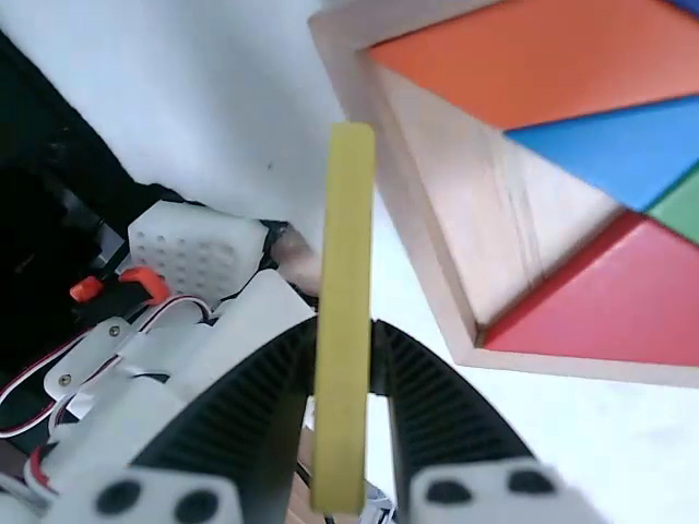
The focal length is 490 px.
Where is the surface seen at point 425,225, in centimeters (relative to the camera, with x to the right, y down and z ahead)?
(2.5, -0.9, 14.9)

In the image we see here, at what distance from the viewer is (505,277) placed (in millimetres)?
150

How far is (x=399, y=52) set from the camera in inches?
4.72

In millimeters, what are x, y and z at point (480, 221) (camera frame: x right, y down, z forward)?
(39, -9, 141)

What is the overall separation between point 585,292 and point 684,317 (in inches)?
0.96

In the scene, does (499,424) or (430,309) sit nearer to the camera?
(499,424)

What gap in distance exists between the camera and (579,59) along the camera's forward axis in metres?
0.10

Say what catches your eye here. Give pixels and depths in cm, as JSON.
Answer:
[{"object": "orange triangle", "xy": [546, 54], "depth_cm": 10.6}, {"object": "blue triangle", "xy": [622, 154], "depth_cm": 11.2}, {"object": "red triangle", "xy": [611, 294], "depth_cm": 13.5}, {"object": "square wooden tray", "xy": [346, 60], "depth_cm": 12.8}]

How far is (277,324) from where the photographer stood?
0.18 meters

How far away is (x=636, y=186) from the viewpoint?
115mm

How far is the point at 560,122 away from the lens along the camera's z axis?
11.4 centimetres

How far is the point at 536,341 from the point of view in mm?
156

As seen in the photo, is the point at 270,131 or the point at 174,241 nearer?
the point at 270,131

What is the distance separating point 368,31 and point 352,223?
0.05m

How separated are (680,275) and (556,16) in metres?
0.07

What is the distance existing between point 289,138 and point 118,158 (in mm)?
82

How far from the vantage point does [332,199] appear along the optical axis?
3.96 inches

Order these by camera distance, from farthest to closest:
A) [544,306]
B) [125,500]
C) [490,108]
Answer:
[544,306], [490,108], [125,500]
